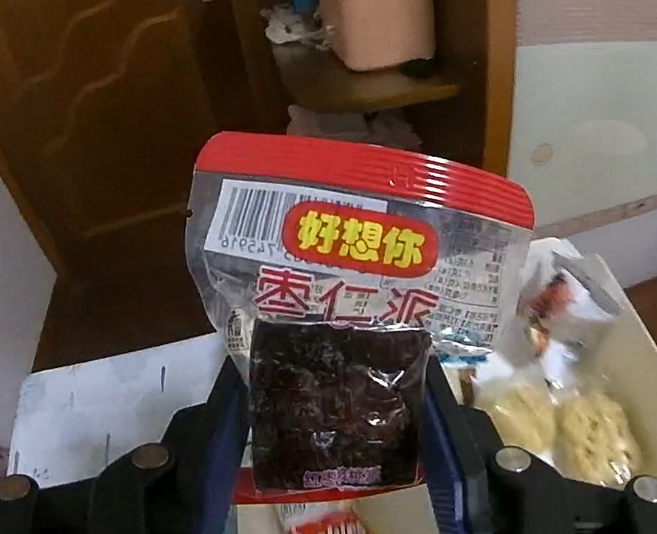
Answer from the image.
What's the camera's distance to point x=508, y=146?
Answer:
approx. 76.8 cm
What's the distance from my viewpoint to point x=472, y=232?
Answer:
approx. 9.4 cm
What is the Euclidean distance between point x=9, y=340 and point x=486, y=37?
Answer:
approx. 139.5 cm
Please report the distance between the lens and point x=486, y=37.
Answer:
approx. 62.4 cm
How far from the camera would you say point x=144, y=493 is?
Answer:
approx. 6.7 cm
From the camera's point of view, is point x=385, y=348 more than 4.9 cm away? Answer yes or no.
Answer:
yes
